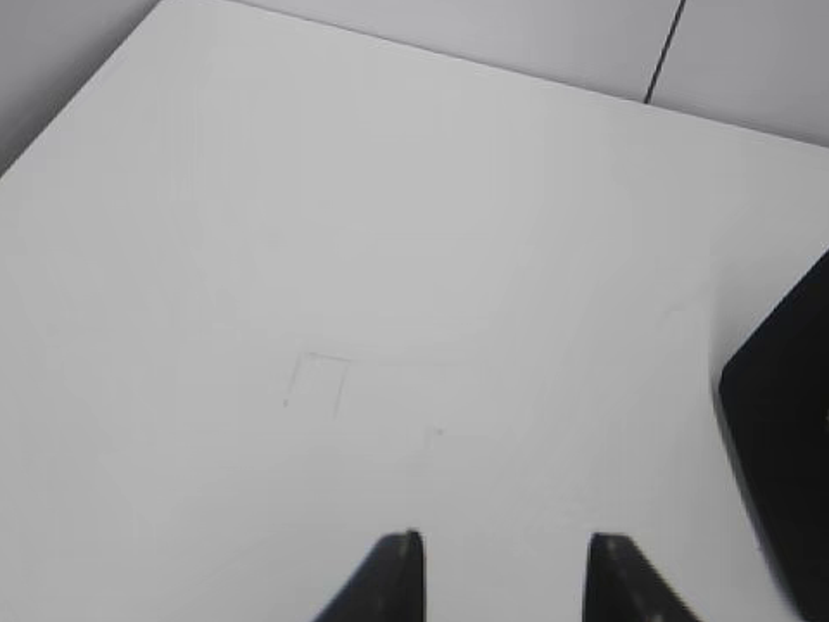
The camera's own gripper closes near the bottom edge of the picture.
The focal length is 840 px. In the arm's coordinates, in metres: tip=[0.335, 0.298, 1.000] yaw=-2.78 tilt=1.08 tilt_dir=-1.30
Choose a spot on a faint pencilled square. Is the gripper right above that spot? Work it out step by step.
Faint pencilled square: pixel (315, 382)
Spot straight below the gripper: below the picture
Error right in the picture: about -0.054 m
Error up in the picture: about 0.213 m
Picture right, in the arm's axes = (cos(yaw), sin(yaw)) = (cos(-2.78), sin(-2.78)) = (-0.935, -0.354)
Picture up, in the arm's axes = (-sin(yaw), cos(yaw)) = (0.354, -0.935)
Move = error right * picture right + error up * picture up = -0.054 * (-0.935, -0.354) + 0.213 * (0.354, -0.935) = (0.126, -0.180) m
Goal = tip + move = (0.335, 0.298) + (0.126, -0.180) = (0.461, 0.118) m
Length of the move = sqrt(0.126^2 + (-0.180)^2) = 0.220 m
Lined up (within 0.02 m)? 0.220 >= 0.02, so no
